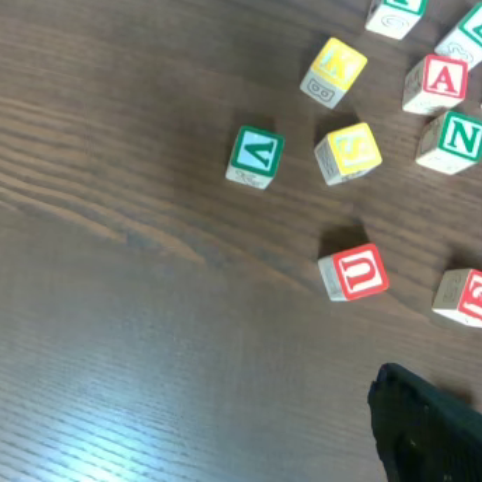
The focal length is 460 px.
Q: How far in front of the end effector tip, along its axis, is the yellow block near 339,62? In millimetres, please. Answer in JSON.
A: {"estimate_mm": 258}
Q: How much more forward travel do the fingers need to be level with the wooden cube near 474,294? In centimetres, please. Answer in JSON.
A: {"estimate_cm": 16.9}
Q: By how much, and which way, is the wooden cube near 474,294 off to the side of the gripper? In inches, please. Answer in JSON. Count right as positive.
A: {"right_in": 7.4}
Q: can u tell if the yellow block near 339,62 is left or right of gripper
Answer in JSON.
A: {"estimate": "right"}
